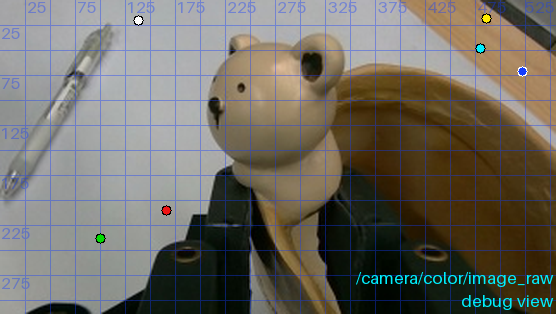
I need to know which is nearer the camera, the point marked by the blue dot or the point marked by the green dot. point marked by the green dot
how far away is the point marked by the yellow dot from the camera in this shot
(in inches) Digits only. 14.2
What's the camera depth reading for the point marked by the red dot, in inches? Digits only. 8.2
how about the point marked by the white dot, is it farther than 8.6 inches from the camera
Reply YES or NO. YES
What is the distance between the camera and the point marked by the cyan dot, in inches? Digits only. 13.2
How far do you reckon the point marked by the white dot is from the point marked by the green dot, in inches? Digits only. 7.2
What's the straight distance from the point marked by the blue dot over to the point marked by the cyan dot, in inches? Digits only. 1.5
